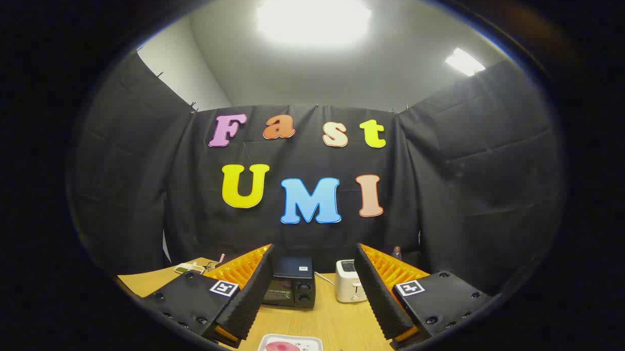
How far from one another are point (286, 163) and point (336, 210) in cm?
45.7

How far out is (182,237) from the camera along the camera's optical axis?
81.6cm

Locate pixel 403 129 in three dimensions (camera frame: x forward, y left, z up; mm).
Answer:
(1153, -727, 432)

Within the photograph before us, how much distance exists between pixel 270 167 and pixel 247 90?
2290mm

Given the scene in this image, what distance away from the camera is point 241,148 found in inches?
42.76

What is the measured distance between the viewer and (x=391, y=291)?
0.062m

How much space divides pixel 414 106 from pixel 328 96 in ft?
5.493

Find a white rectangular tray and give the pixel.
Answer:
(315, 343)

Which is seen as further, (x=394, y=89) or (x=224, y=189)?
(x=394, y=89)

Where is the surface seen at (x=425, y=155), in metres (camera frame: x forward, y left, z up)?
(0.935, -0.760, 0.168)

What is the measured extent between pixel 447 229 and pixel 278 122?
1.390 m

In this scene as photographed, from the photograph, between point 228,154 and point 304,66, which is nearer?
point 228,154

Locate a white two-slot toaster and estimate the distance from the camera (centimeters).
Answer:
[349,287], 42.3 centimeters

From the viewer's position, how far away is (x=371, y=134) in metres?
1.157

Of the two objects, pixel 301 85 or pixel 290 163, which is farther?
pixel 301 85

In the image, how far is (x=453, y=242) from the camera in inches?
23.03

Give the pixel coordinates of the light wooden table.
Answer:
[340,322]

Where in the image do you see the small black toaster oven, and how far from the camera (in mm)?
(290, 285), 392 mm

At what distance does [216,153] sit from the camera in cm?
106.3

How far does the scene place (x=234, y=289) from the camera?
0.059m

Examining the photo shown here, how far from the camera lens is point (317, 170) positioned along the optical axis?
40.93 inches
